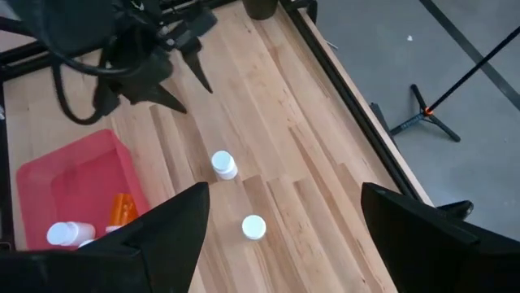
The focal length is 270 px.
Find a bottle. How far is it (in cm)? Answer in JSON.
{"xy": [223, 161], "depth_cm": 47.5}
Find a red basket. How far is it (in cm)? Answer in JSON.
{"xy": [71, 181], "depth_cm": 54.4}
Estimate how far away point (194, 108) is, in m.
0.60
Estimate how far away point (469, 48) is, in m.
1.66
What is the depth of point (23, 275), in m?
0.04
